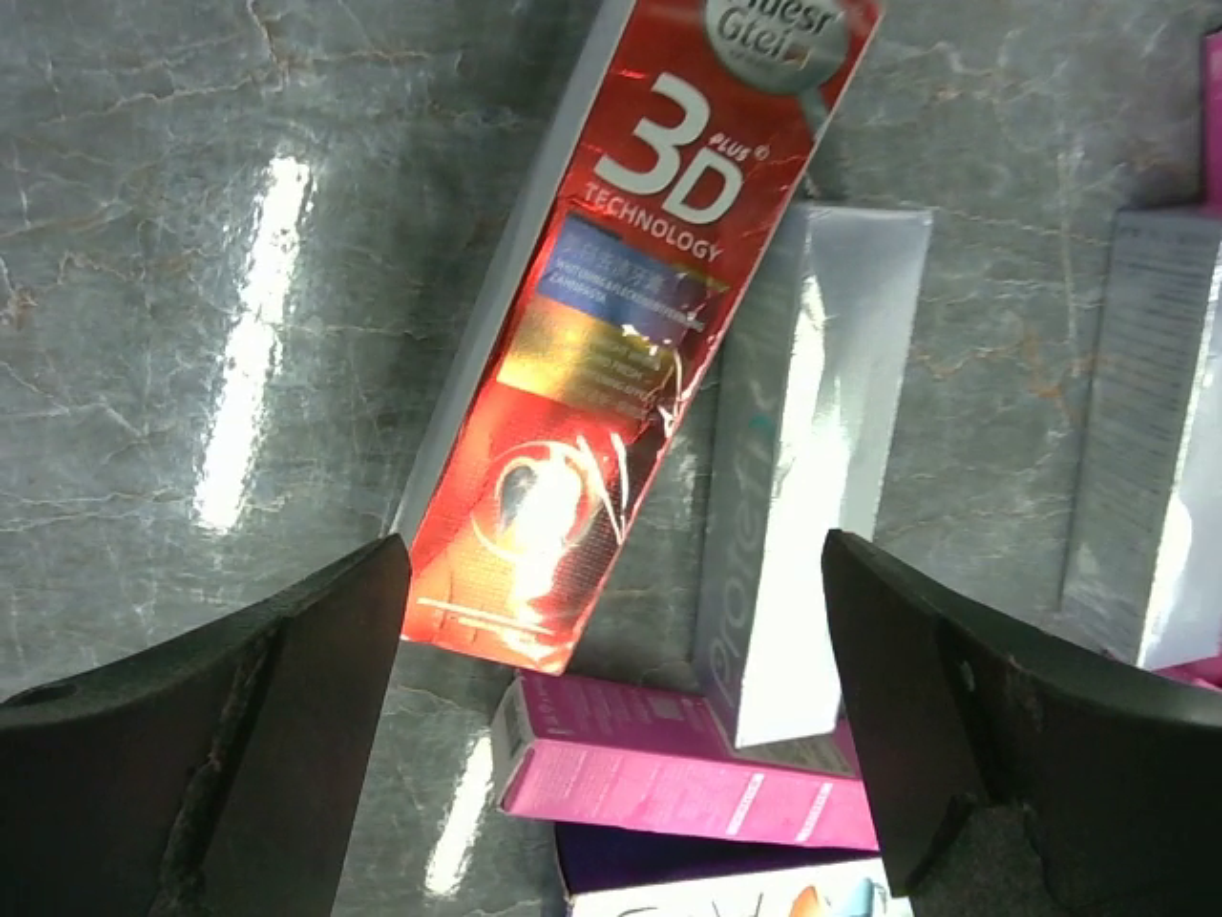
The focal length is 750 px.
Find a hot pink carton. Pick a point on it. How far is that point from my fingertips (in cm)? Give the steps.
Where the fingertips would meet: pixel (613, 555), depth: about 14.9 cm
Hot pink carton: pixel (587, 749), depth: about 23.7 cm
Forward = object depth - fingertip depth = 23.7 - 14.9 = 8.8 cm
Right of the fingertips: about -0.9 cm
Down from the fingertips: about 7.3 cm
Distance = sqrt(forward^2 + right^2 + down^2) = sqrt(8.8^2 + (-0.9)^2 + 7.3^2) = 11.5 cm
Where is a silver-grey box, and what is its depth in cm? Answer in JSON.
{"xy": [1142, 572], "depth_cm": 27.4}
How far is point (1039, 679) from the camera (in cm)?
7.8
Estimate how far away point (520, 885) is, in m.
0.303
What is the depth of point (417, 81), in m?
0.193
